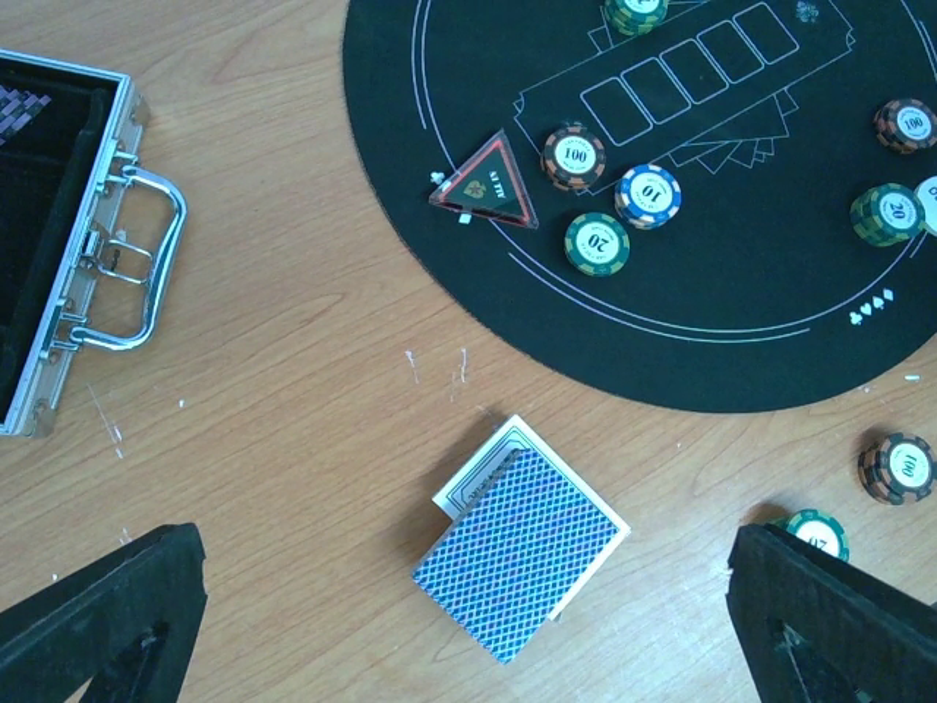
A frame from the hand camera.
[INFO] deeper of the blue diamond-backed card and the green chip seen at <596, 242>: The green chip.
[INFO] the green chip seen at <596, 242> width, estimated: 4 centimeters.
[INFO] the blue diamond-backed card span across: 9 centimeters.
